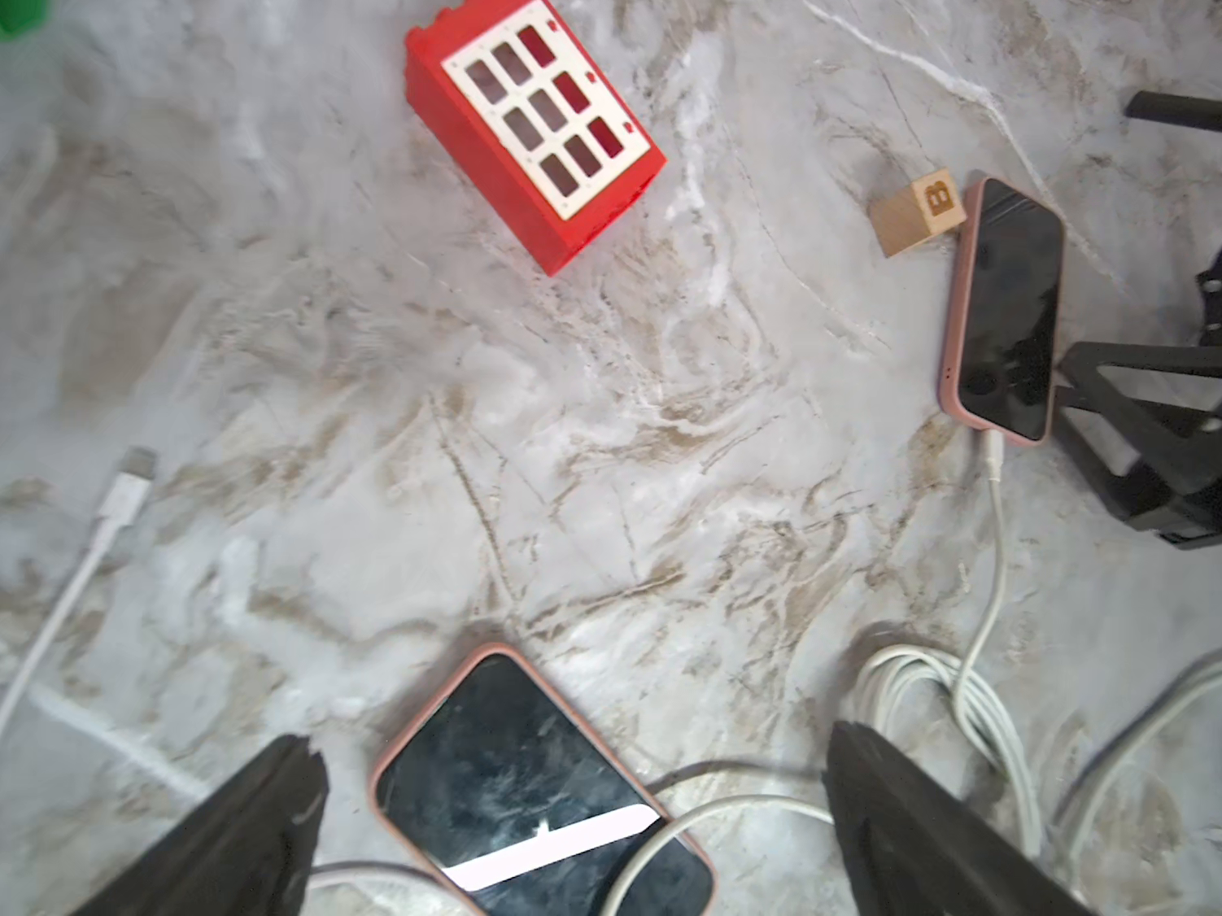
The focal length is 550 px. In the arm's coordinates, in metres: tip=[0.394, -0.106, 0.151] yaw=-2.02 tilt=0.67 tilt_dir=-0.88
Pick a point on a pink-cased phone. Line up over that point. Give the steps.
Pink-cased phone: at (489, 649)
Where the gripper would land: (468, 624)
Gap right in the image ≈ 0.007 m
Gap up in the image ≈ -0.008 m
Image right, in the arm's axes = (cos(yaw), sin(yaw)) = (cos(-2.02), sin(-2.02)) = (-0.434, -0.901)
Image up, in the arm's axes = (-sin(yaw), cos(yaw)) = (0.901, -0.434)
Move = gap right × image right + gap up × image up = 0.007 × (-0.434, -0.901) + (-0.008) × (0.901, -0.434) = (-0.010, -0.003) m
Target = tip + move = (0.394, -0.106) + (-0.010, -0.003) = (0.384, -0.109) m
Length of the move = √((-0.010)² + (-0.003)²) = 0.010 m
Lined up already (within 0.02 m)? 0.010 < 0.02, so yes
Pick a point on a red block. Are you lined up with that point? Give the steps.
Red block: at (511, 93)
Where the gripper would land: (468, 624)
Gap right in the image ≈ 0.008 m
Gap up in the image ≈ 0.198 m
Image right, in the arm's axes = (cos(yaw), sin(yaw)) = (cos(-2.02), sin(-2.02)) = (-0.434, -0.901)
Image up, in the arm's axes = (-sin(yaw), cos(yaw)) = (0.901, -0.434)
Move = gap right × image right + gap up × image up = 0.008 × (-0.434, -0.901) + 0.198 × (0.901, -0.434) = (0.175, -0.093) m
Target = tip + move = (0.394, -0.106) + (0.175, -0.093) = (0.569, -0.199) m
Length of the move = √(0.175² + (-0.093)²) = 0.198 m
Lined up (within 0.02 m)? 0.198 ≥ 0.02, so no
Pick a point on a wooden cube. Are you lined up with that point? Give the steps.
Wooden cube: at (918, 212)
Where the gripper would land: (468, 624)
Gap right in the image ≈ 0.229 m
Gap up in the image ≈ 0.193 m
Image right, in the arm's axes = (cos(yaw), sin(yaw)) = (cos(-2.02), sin(-2.02)) = (-0.434, -0.901)
Image up, in the arm's axes = (-sin(yaw), cos(yaw)) = (0.901, -0.434)
Move = gap right × image right + gap up × image up = 0.229 × (-0.434, -0.901) + 0.193 × (0.901, -0.434) = (0.075, -0.290) m
Target = tip + move = (0.394, -0.106) + (0.075, -0.290) = (0.469, -0.396) m
Length of the move = √(0.075² + (-0.290)²) = 0.300 m
Lined up (within 0.02 m)? 0.300 ≥ 0.02, so no
